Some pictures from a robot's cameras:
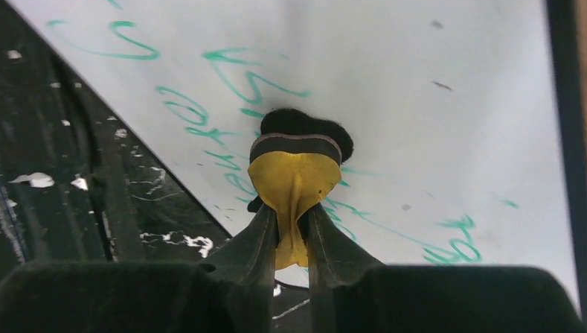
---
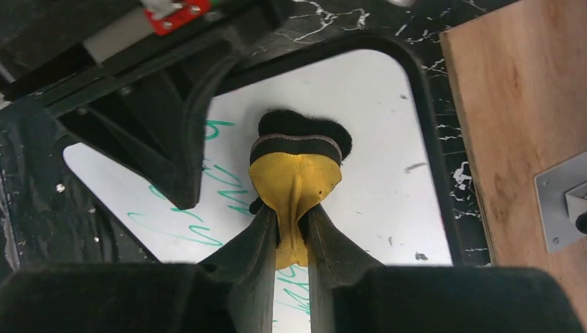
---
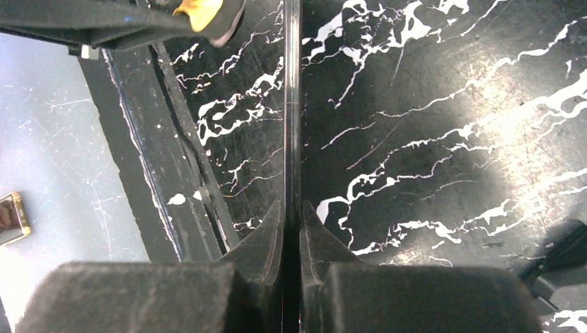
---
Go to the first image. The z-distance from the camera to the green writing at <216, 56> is 13 centimeters.
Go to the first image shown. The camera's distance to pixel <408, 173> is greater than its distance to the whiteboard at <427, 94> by 3 centimeters.
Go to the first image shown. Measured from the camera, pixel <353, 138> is 13 centimeters away.
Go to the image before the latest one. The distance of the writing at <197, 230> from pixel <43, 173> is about 16 centimeters.
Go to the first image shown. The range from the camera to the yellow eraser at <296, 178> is 12 centimeters.
